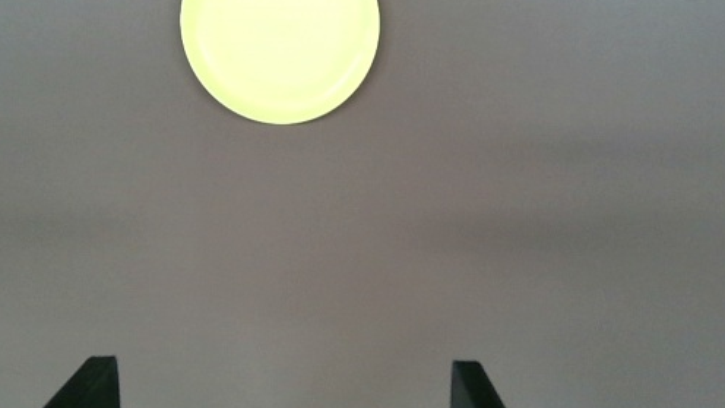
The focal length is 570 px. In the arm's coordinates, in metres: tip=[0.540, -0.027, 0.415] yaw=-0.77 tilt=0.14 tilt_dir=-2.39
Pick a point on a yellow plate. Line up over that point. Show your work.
Yellow plate: at (281, 12)
Spot straight below the gripper: (315, 124)
Gap right in the image ≈ -0.031 m
Gap up in the image ≈ 0.109 m
Image right, in the arm's axes = (cos(yaw), sin(yaw)) = (cos(-0.77), sin(-0.77)) = (0.718, -0.696)
Image up, in the arm's axes = (-sin(yaw), cos(yaw)) = (0.696, 0.718)
Move = gap right × image right + gap up × image up = -0.031 × (0.718, -0.696) + 0.109 × (0.696, 0.718) = (0.054, 0.100) m
Target = tip + move = (0.540, -0.027) + (0.054, 0.100) = (0.594, 0.073) m
Length of the move = √(0.054² + 0.100²) = 0.114 m
Lined up to begin with (within 0.02 m)? 0.114 ≥ 0.02, so no
